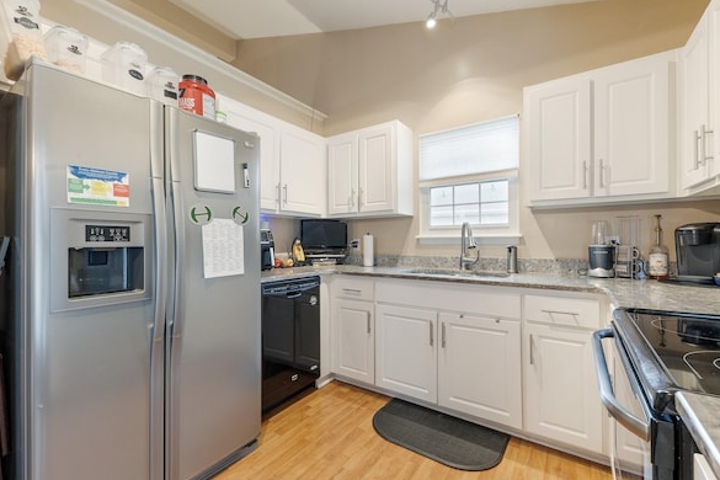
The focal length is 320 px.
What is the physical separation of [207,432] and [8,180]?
137cm

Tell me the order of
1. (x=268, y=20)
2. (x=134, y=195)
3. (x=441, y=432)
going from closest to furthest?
(x=134, y=195), (x=441, y=432), (x=268, y=20)

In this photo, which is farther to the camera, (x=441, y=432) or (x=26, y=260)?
(x=441, y=432)

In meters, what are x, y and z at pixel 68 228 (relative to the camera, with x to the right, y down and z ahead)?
(-1.07, -0.04, 1.20)

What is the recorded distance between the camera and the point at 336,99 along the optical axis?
3.46m

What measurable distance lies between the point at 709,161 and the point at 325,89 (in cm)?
312

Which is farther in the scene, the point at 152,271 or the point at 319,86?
the point at 319,86

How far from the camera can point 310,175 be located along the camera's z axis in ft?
9.96

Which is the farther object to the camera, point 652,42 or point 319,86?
point 319,86

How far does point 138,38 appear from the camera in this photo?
2128mm

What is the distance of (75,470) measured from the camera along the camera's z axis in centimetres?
120

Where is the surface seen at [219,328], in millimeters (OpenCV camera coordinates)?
(-716, 451, 1656)

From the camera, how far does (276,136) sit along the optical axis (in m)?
2.68

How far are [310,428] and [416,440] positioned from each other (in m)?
0.67

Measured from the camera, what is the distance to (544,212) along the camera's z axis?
7.80 ft

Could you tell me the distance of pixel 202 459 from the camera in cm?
158

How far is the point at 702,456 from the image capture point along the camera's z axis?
1.51ft

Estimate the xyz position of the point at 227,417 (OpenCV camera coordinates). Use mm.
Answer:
(-700, 940, 1702)

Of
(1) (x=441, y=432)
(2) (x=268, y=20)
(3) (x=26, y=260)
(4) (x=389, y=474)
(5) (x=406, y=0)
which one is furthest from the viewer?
(2) (x=268, y=20)

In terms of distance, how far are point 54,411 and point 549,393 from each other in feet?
7.40

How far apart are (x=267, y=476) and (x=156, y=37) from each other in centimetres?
271

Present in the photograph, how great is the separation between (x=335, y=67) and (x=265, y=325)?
9.03ft

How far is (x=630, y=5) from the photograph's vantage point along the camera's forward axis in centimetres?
212
